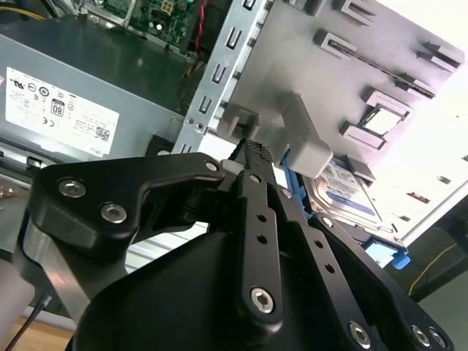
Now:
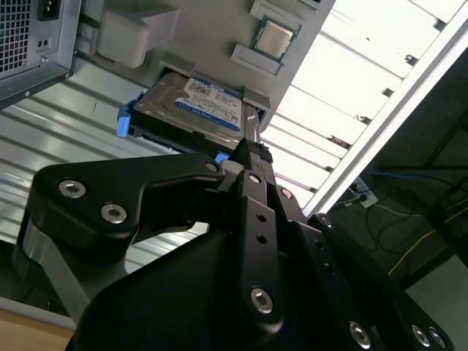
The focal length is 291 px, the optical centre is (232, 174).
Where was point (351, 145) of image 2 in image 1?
[429, 200]
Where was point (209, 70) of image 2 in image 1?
hidden
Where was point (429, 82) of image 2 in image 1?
out of view
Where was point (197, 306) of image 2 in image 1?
on the gripper
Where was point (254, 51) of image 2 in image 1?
[362, 130]
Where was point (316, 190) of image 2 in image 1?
hidden
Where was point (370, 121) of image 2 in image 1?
[449, 181]
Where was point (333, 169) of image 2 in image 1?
[409, 218]
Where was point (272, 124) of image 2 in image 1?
hidden
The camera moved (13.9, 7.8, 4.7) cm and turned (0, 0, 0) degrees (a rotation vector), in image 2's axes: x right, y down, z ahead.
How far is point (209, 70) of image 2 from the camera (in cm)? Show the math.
Same point in image 1: hidden, so can't triangulate
Depth ≈ 33.1 cm
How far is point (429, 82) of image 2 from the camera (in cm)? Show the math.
Same point in image 1: out of view, so can't triangulate
Depth ≈ 33.4 cm
